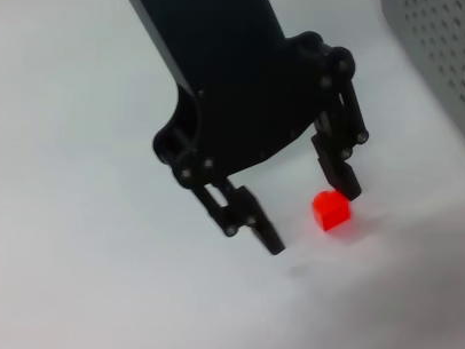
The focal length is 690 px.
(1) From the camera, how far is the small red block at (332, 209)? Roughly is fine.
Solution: around 34 cm
